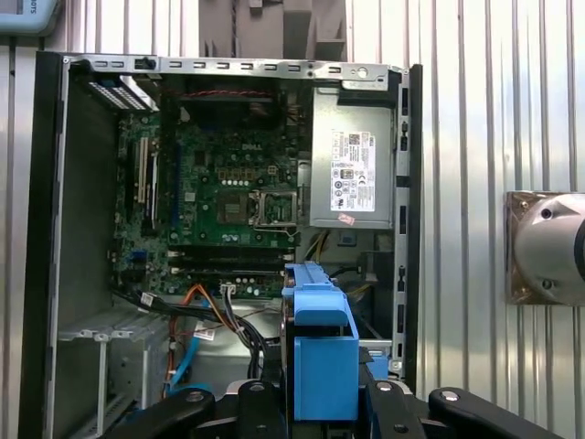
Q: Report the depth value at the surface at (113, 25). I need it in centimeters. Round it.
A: 51 cm
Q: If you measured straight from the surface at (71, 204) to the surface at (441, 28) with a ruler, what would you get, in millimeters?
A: 533 mm
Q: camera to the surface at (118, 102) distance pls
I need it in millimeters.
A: 455 mm
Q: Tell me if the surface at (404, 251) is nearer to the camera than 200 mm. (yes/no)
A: No
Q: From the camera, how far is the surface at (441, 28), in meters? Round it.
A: 0.52 m
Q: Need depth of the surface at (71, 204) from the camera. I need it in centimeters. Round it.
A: 36 cm
